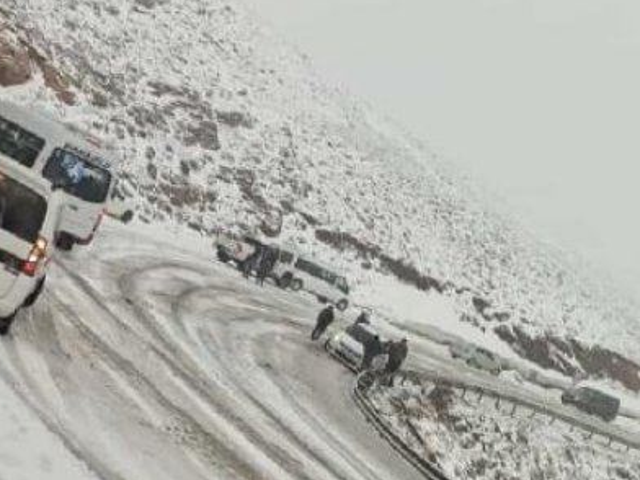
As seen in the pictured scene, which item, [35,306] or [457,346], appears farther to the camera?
[457,346]

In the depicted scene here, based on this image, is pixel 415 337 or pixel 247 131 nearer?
pixel 415 337

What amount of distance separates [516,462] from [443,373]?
17.8ft

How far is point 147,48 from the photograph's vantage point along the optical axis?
6688cm

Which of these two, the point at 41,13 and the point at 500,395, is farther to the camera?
the point at 41,13

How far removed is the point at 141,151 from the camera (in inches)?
1804

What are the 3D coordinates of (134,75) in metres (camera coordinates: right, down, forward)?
(-10.25, -9.10, 58.91)

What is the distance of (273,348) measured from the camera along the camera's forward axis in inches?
960

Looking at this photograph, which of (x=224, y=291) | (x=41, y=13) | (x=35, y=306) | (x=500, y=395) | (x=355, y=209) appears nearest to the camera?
(x=35, y=306)

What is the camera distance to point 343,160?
76808 mm

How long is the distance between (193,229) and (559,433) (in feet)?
51.4

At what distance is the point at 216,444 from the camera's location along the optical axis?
36.5 ft

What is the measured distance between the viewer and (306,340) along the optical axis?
1148 inches

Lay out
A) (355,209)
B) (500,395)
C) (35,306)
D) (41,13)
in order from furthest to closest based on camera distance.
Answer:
(355,209) → (41,13) → (500,395) → (35,306)

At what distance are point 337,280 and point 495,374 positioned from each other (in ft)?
27.5

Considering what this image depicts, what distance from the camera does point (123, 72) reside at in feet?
189

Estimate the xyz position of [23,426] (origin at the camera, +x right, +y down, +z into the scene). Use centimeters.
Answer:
(-228, 144, 814)

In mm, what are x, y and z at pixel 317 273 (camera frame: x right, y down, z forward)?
(-106, 1362, 43824)

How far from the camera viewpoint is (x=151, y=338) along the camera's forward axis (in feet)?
51.9

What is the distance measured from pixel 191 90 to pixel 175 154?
50.0 ft

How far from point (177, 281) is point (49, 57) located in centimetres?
2535

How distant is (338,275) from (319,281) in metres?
1.13

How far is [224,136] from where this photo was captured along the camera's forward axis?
6093 cm
